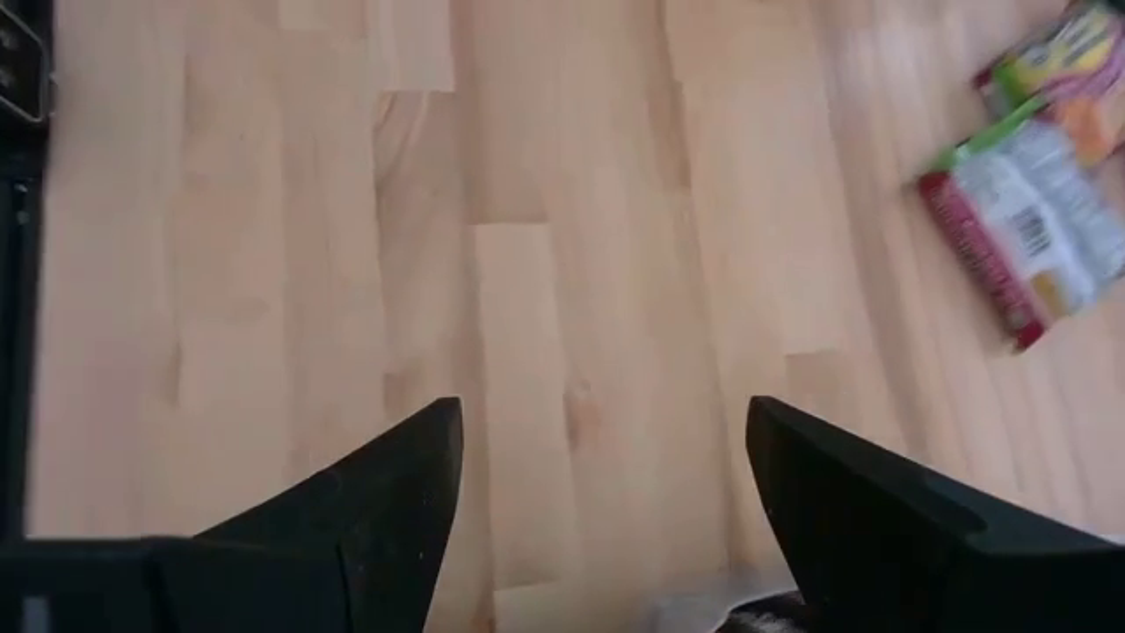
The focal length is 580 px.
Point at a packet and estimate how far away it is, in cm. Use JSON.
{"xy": [1025, 217], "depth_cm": 36.0}
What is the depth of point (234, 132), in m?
0.288
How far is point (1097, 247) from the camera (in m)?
0.365
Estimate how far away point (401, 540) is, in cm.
7.4
